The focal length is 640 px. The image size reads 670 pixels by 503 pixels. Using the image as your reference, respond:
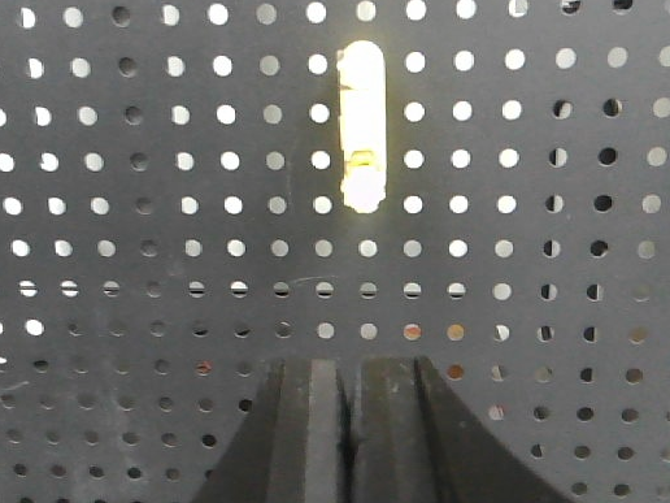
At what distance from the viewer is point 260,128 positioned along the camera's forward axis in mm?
220

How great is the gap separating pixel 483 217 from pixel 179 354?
0.124 metres

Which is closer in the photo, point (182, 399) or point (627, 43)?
point (627, 43)

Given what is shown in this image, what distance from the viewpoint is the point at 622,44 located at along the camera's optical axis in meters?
0.203

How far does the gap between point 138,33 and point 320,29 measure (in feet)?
0.199

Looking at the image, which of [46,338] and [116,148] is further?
[46,338]

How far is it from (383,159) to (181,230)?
0.078 metres

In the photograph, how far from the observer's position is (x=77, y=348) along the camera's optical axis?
0.252 meters

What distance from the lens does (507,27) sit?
0.669 feet

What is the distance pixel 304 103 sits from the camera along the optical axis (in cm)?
21.6

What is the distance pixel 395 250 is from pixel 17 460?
0.590 feet

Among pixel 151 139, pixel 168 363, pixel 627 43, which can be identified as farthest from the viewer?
pixel 168 363

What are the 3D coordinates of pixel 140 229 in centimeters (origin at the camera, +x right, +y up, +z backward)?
(-7.0, 0.8, -23.4)

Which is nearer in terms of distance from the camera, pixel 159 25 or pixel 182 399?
pixel 159 25

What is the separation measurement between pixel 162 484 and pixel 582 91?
21.9cm

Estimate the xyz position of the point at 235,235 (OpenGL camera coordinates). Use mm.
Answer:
(-36, 6, -232)

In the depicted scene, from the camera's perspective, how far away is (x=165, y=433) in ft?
0.855

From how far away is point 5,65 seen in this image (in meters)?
0.221

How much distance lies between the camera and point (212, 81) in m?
0.217

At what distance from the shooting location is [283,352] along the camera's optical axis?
243mm

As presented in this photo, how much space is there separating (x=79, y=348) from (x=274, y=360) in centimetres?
7.6

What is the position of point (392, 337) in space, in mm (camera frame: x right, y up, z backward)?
(21, -32, -237)

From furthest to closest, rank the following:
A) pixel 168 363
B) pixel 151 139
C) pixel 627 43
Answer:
1. pixel 168 363
2. pixel 151 139
3. pixel 627 43
